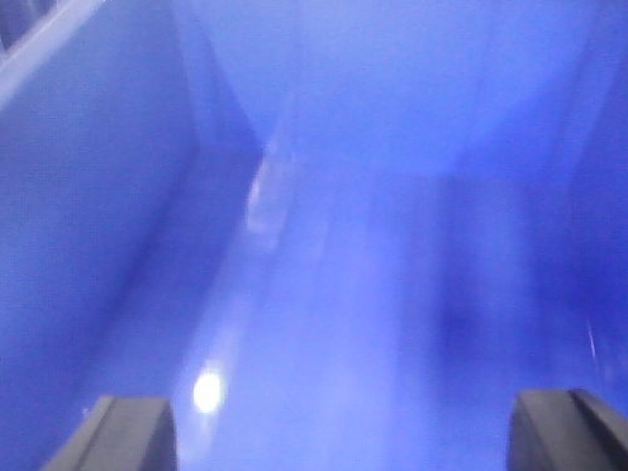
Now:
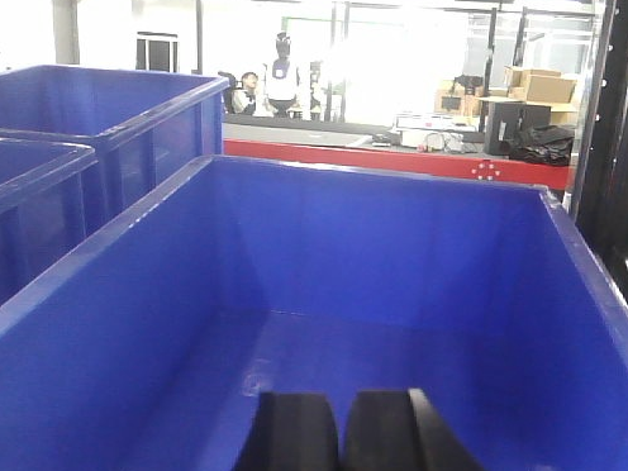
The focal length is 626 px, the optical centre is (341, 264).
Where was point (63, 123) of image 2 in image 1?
out of view
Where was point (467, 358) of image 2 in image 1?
[521, 223]
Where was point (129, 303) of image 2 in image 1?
[45, 194]
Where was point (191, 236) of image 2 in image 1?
[140, 65]
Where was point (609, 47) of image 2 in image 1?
out of view
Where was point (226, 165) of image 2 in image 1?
out of view
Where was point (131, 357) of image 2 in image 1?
[63, 266]
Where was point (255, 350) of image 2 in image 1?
[245, 216]
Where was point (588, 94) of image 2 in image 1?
out of view
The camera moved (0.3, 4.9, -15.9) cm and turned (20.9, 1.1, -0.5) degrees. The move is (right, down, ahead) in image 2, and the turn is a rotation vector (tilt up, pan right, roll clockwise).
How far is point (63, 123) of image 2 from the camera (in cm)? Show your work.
Same point in image 1: out of view, so can't triangulate
Depth by eye ~ 106.8 cm
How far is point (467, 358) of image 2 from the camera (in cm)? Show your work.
Same point in image 1: (521, 223)
Lens distortion: small
Corrected for the turn = (521, 223) rotated by (-20.9, -1.1, 0.5) degrees = (515, 458)
Disparity in y = 458 - 358 = 100 px
Pixels from centre = 458 - 264 = 194 px
Depth = (focal length * move down - pixels from centre * move ahead) / disparity = (626 * 4.9 - 194 * (-15.9)) / 100 = (3067.4 - (-3084.6)) / 100 = 6152 / 100 = 61.5 cm
